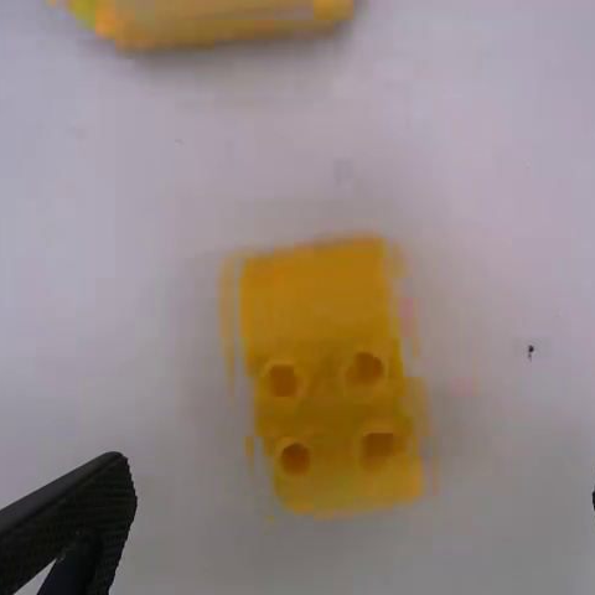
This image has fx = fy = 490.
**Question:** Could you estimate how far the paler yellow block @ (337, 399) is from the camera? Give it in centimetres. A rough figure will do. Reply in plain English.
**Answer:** The paler yellow block @ (337, 399) sits 10 centimetres from the camera.

